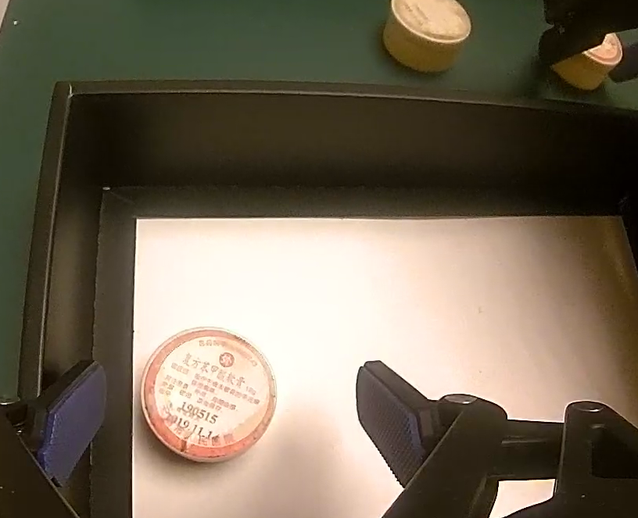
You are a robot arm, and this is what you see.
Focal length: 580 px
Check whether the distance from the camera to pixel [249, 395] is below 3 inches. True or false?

false

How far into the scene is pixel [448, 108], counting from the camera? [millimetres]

201 millimetres

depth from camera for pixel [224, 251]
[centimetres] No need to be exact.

22 centimetres

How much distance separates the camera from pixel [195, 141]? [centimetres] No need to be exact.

20 centimetres

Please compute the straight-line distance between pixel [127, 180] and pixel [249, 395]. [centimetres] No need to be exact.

10 centimetres

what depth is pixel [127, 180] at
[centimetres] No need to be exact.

21 centimetres

